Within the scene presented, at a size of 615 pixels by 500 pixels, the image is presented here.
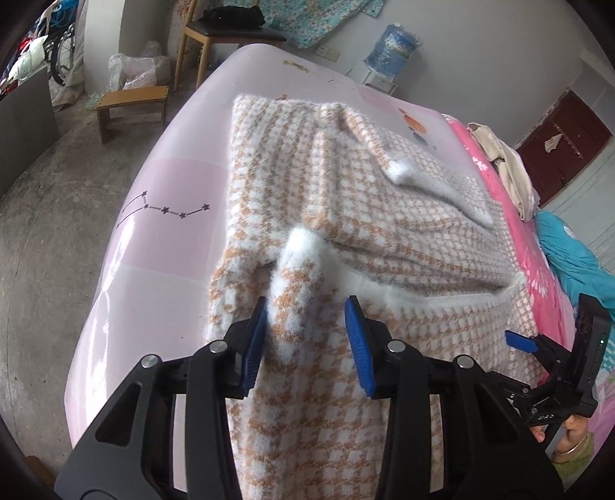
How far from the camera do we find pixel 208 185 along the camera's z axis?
6.42 inches

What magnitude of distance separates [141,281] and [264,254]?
7.9 cm

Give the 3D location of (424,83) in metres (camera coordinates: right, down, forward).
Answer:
(0.944, -1.333, 1.433)

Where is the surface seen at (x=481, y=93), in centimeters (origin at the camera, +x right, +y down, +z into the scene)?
(160.9, -141.6, 140.7)

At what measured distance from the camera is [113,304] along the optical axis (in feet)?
0.33

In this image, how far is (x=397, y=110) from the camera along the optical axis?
1.521 feet

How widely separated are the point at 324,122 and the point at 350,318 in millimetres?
211

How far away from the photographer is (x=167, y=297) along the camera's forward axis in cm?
11.7

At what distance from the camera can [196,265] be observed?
0.13 meters

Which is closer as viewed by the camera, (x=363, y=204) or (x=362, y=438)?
(x=362, y=438)

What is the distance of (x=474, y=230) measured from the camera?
0.724 ft

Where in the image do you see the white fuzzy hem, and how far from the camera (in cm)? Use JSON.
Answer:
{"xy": [304, 246], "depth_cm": 12.2}

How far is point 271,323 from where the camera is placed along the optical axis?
10.5cm

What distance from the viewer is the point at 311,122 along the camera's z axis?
0.21 m

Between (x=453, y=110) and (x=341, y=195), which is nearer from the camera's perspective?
(x=341, y=195)

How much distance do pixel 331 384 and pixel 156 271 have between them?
0.390ft

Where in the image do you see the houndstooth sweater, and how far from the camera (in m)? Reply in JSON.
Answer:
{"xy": [346, 215], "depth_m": 0.158}

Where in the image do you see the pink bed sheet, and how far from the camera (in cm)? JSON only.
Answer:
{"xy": [169, 185], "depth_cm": 15.0}

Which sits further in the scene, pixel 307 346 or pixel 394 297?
pixel 394 297

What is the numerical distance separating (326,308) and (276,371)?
0.144 ft
